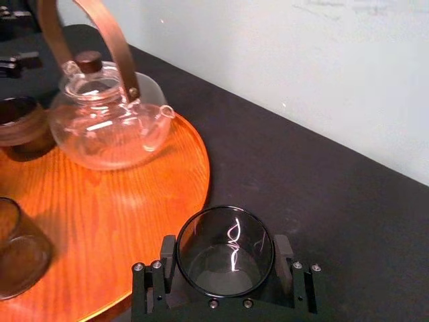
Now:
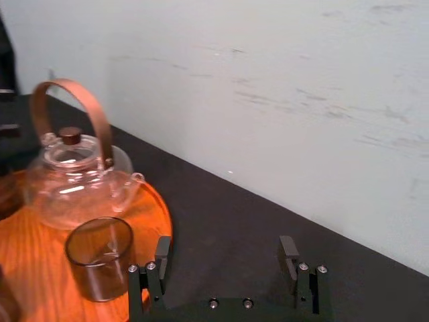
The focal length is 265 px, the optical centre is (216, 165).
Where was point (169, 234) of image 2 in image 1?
[207, 178]
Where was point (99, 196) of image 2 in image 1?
[128, 133]
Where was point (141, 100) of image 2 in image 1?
[178, 20]
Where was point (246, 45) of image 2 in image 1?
out of view
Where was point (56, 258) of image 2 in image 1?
[88, 199]
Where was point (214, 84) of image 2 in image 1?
out of view
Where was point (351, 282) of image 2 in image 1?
out of view
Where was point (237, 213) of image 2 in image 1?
[290, 156]
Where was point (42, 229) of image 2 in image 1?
[76, 169]
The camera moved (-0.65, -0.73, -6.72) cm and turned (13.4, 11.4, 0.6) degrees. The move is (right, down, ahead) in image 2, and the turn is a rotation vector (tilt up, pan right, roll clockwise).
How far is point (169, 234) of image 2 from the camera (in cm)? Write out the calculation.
Same point in image 1: (207, 178)
Lens distortion: small
With the camera's turn undone = (207, 178) rotated by (-13.4, -11.4, -0.6) degrees = (152, 244)
Disparity in x = 152 - 169 = -17 px
Pixels from centre = 152 - 216 = -64 px
Depth = (focal length · move right - pixels from centre · move ahead) / disparity = (265 · (-0.65) - (-64) · (-6.72)) / (-17) = (-172.25 - 430.08) / (-17) = -602.33 / (-17) = 35.4 cm
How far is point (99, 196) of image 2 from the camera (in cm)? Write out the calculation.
Same point in image 1: (128, 133)
Lens distortion: small
With the camera's turn undone = (128, 133) rotated by (-13.4, -11.4, -0.6) degrees = (64, 197)
Disparity in x = 64 - 99 = -35 px
Pixels from centre = 64 - 216 = -152 px
Depth = (focal length · move right - pixels from centre · move ahead) / disparity = (265 · (-0.65) - (-152) · (-6.72)) / (-35) = (-172.25 - 1021.44) / (-35) = -1193.69 / (-35) = 34.1 cm
